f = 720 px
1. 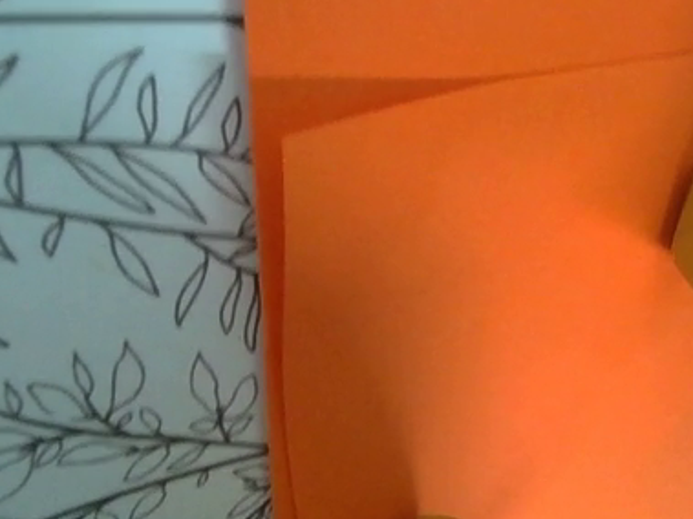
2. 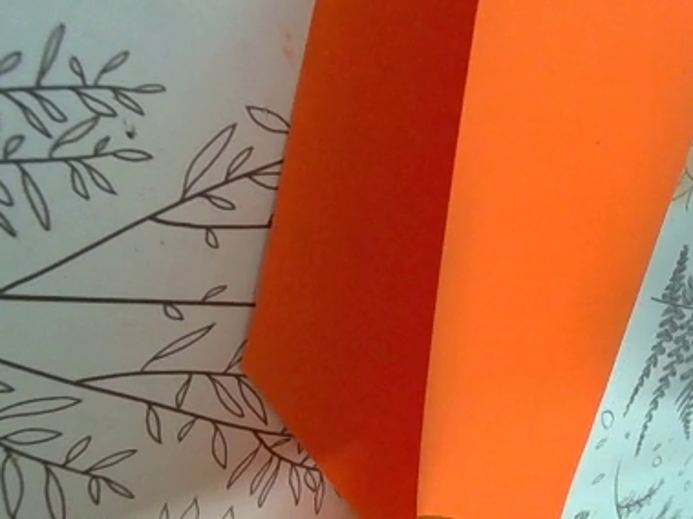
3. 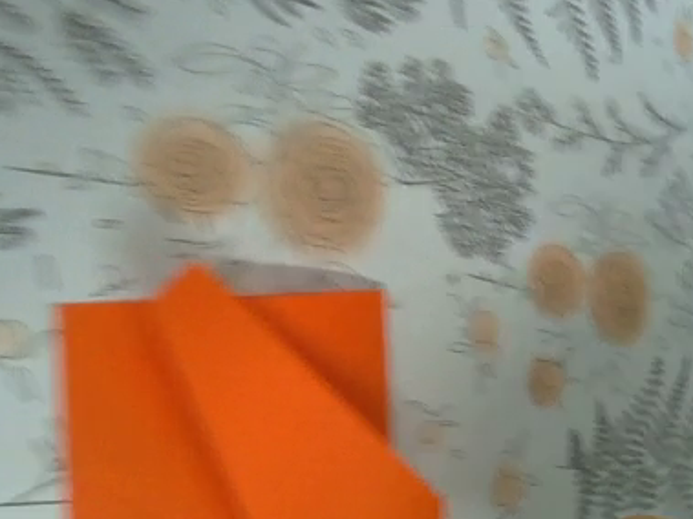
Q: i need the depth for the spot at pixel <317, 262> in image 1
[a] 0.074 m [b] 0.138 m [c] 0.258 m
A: a
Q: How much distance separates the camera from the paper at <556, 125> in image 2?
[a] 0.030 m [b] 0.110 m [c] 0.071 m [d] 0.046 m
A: b
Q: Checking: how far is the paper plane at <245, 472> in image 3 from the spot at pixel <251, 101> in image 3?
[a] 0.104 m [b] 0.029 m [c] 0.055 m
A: a
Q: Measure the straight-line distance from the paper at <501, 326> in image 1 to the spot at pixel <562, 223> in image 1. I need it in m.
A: 0.015 m
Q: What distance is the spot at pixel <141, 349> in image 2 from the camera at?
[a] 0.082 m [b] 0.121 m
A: a
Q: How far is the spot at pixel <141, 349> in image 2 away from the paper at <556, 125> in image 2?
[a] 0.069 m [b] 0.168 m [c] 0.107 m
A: a
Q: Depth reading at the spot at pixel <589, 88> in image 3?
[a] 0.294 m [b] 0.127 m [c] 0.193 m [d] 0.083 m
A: a
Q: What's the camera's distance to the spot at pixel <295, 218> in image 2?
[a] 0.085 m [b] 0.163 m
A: a
